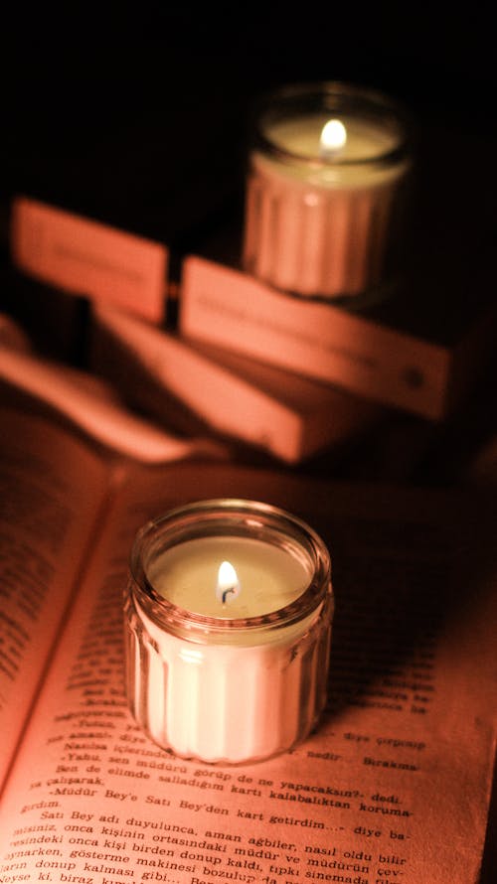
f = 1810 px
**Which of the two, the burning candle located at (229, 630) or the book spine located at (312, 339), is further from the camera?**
book spine

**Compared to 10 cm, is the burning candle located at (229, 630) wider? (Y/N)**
N

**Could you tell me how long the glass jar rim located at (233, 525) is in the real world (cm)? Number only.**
5.8

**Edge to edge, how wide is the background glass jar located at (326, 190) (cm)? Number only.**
5.5

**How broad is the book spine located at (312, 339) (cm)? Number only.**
2.7

